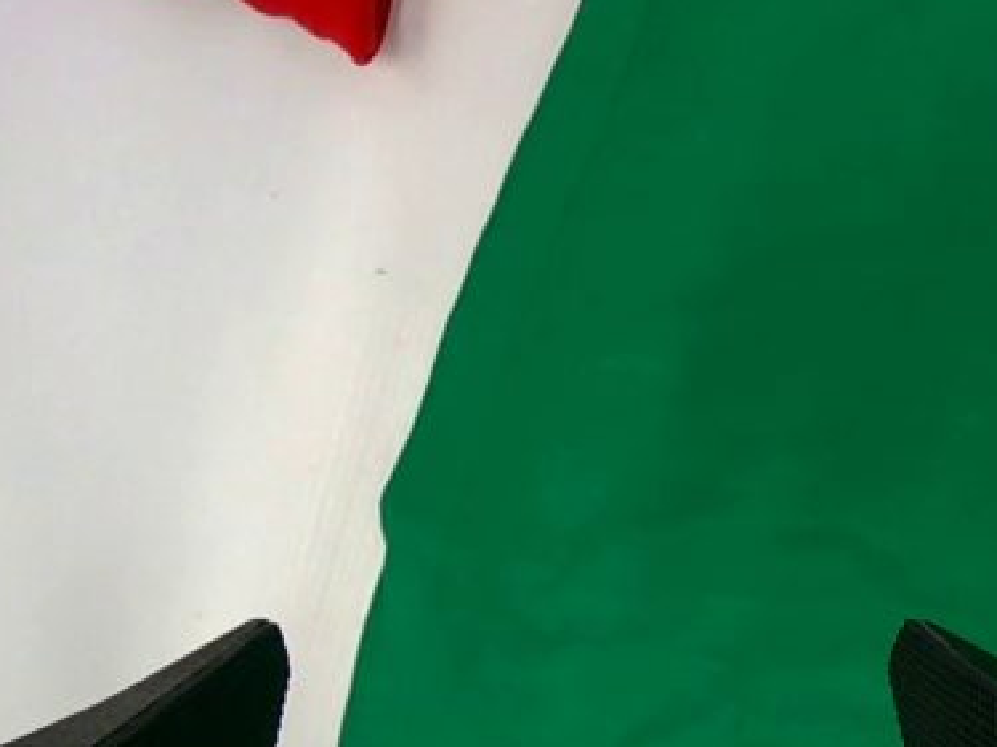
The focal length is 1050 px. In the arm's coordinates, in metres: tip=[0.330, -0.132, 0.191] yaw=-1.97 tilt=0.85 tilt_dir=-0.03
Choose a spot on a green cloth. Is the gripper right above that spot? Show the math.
Green cloth: at (969, 251)
Where the gripper would land: (818, 536)
Error right in the image ≈ 0.042 m
Error up in the image ≈ 0.082 m
Image right, in the arm's axes = (cos(yaw), sin(yaw)) = (cos(-1.97), sin(-1.97)) = (-0.389, -0.921)
Image up, in the arm's axes = (-sin(yaw), cos(yaw)) = (0.921, -0.389)
Move = error right · image right + error up · image up = 0.042 · (-0.389, -0.921) + 0.082 · (0.921, -0.389) = (0.059, -0.071) m
New position = tip + move = (0.330, -0.132) + (0.059, -0.071) = (0.389, -0.203) m
Distance to move = √(0.059² + (-0.071)²) = 0.092 m
Lined up (within 0.02 m)? 0.092 ≥ 0.02, so no
